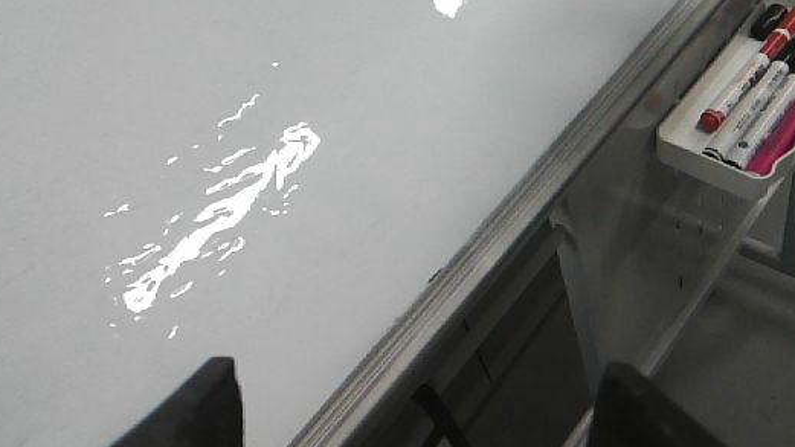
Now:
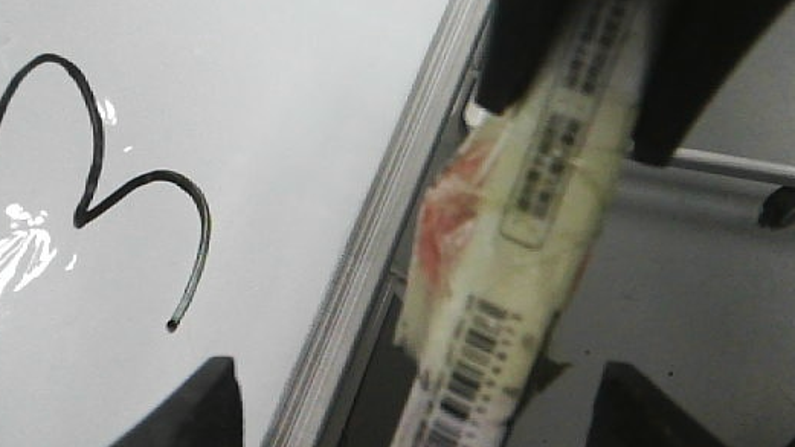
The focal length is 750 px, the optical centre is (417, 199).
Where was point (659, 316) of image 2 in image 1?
[793, 442]
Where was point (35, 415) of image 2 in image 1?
[330, 166]
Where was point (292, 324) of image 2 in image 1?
[499, 185]
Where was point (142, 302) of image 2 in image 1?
[410, 126]
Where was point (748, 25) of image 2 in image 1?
moved
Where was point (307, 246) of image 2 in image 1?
[524, 137]
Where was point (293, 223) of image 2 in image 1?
[519, 117]
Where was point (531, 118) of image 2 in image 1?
moved
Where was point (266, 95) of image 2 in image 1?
[526, 22]
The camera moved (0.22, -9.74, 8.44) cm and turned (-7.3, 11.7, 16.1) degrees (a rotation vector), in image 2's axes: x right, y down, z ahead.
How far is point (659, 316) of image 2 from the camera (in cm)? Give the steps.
Match in image 1: (793, 442)
Lens distortion: small
Corrected for the turn = (793, 442) rotated by (7.3, -11.7, -16.1) degrees = (646, 245)
Parallax in y = 245 - 316 = -71 px
Pixels from centre = 245 - 199 = 46 px
Depth = (focal length * move down - pixels from centre * move ahead) / parallax = (750 * (-9.74) - 46 * 8.44) / (-71) = (-7305 - 388.24) / (-71) = -7693.24 / (-71) = 108.4 cm
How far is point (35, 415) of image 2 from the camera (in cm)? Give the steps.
Match in image 1: (330, 166)
Lens distortion: small
Corrected for the turn = (330, 166) rotated by (7.3, -11.7, -16.1) degrees = (148, 116)
Parallax in y = 116 - 415 = -299 px
Pixels from centre = 116 - 199 = -83 px
Depth = (focal length * move down - pixels from centre * move ahead) / parallax = (750 * (-9.74) - (-83) * 8.44) / (-299) = (-7305 - (-700.52)) / (-299) = -6604.48 / (-299) = 22.1 cm
